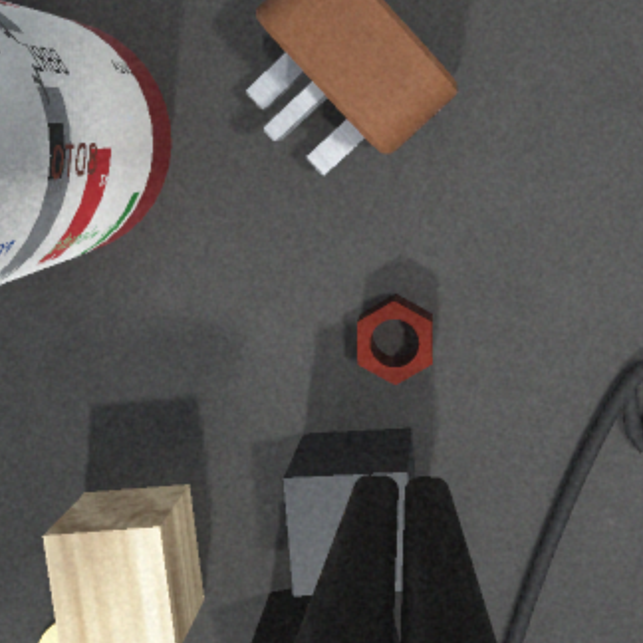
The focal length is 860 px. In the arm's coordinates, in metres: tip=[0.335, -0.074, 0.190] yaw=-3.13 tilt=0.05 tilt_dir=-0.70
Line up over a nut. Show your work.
Nut: pixel (385, 362)
Going straight down, the gripper lands at: (420, 338)
Gap right in the picture ~ -0.009 m
Gap up in the picture ~ -0.008 m
Picture right, in the arm's axes = (cos(yaw), sin(yaw)) = (cos(-3.13), sin(-3.13)) = (-1.000, -0.012)
Picture up, in the arm's axes = (-sin(yaw), cos(yaw)) = (0.012, -1.000)
Move = gap right * picture right + gap up * picture up = -0.009 * (-1.000, -0.012) + (-0.008) * (0.012, -1.000) = (0.009, 0.008) m
Goal = tip + move = (0.335, -0.074) + (0.009, 0.008) = (0.344, -0.066) m
Length of the move = sqrt(0.009**2 + 0.008**2) = 0.012 m
Lined up before moving (within 0.02 m)? 0.012 < 0.02, so yes
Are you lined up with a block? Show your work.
Block: pixel (328, 491)
Going straight down, the gripper lands at: (420, 338)
Gap right in the picture ~ -0.020 m
Gap up in the picture ~ -0.034 m
Picture right, in the arm's axes = (cos(yaw), sin(yaw)) = (cos(-3.13), sin(-3.13)) = (-1.000, -0.012)
Picture up, in the arm's axes = (-sin(yaw), cos(yaw)) = (0.012, -1.000)
Move = gap right * picture right + gap up * picture up = -0.020 * (-1.000, -0.012) + (-0.034) * (0.012, -1.000) = (0.020, 0.034) m
Goal = tip + move = (0.335, -0.074) + (0.020, 0.034) = (0.355, -0.040) m
Length of the move = sqrt(0.020**2 + 0.034**2) = 0.039 m
Lined up (within 0.02 m)? 0.039 >= 0.02, so no
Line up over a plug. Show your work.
Plug: pixel (346, 60)
Going straight down, the gripper lands at: (420, 338)
Gap right in the picture ~ -0.017 m
Gap up in the picture ~ 0.067 m
Picture right, in the arm's axes = (cos(yaw), sin(yaw)) = (cos(-3.13), sin(-3.13)) = (-1.000, -0.012)
Picture up, in the arm's axes = (-sin(yaw), cos(yaw)) = (0.012, -1.000)
Move = gap right * picture right + gap up * picture up = -0.017 * (-1.000, -0.012) + 0.067 * (0.012, -1.000) = (0.018, -0.067) m
Goal = tip + move = (0.335, -0.074) + (0.018, -0.067) = (0.353, -0.141) m
Length of the move = sqrt(0.018**2 + (-0.067)**2) = 0.069 m
Lined up before moving (within 0.02 m)? 0.069 >= 0.02, so no
